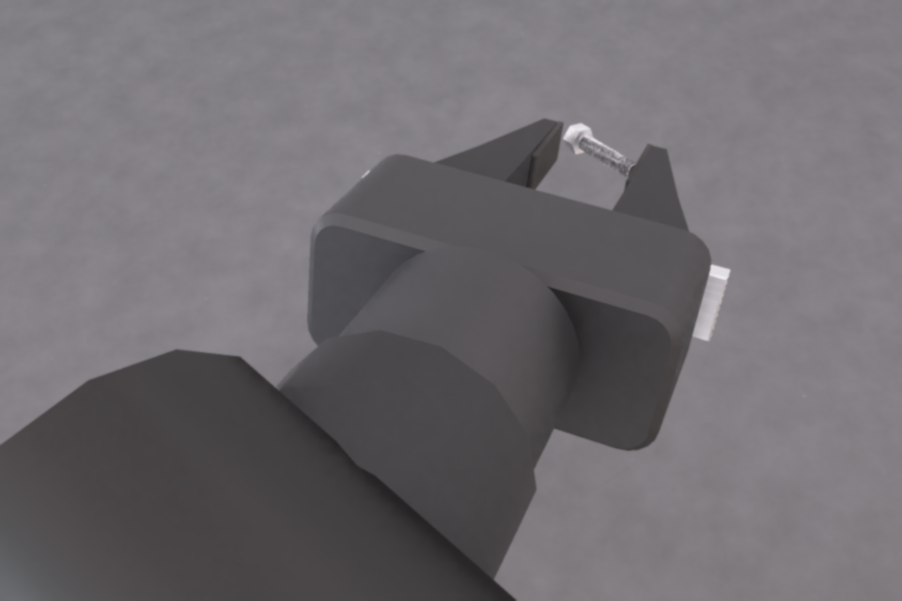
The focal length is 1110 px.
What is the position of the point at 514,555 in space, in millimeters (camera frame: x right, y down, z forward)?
(81, 326, 1420)

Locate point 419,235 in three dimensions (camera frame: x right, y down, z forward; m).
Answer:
(-0.008, -0.017, 0.293)

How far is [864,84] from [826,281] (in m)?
0.47

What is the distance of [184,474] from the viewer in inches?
7.16

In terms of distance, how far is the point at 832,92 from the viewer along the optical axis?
6.348ft

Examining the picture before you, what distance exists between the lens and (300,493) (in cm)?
18.5

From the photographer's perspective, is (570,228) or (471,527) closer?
(471,527)

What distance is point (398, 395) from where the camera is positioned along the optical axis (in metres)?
0.22

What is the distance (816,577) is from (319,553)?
4.381 ft

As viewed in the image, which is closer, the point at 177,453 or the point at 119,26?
the point at 177,453

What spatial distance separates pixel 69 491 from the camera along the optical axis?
181mm

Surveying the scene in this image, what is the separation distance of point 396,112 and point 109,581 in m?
1.82

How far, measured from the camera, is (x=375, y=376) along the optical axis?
9.00 inches

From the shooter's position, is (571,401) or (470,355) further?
(571,401)

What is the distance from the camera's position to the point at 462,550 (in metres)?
0.21

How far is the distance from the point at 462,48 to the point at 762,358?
2.726 feet

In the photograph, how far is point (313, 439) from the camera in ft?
0.67
